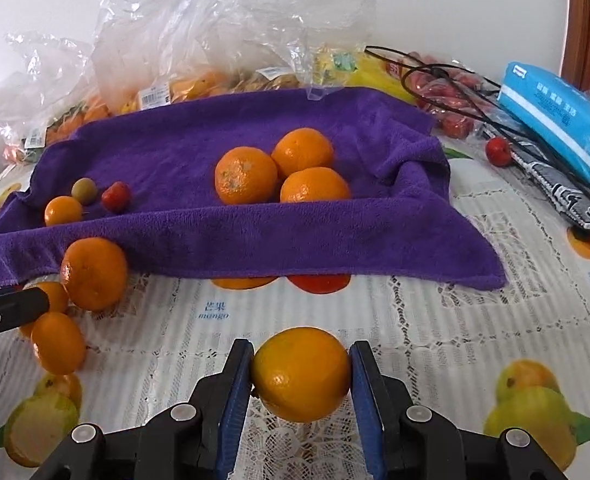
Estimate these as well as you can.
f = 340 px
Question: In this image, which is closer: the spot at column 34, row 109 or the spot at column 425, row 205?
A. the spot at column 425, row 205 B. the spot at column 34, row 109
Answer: A

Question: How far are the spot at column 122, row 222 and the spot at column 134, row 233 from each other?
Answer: 1.1 cm.

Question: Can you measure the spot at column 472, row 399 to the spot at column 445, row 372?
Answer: 1.9 cm.

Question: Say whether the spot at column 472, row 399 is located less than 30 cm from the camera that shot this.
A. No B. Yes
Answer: B

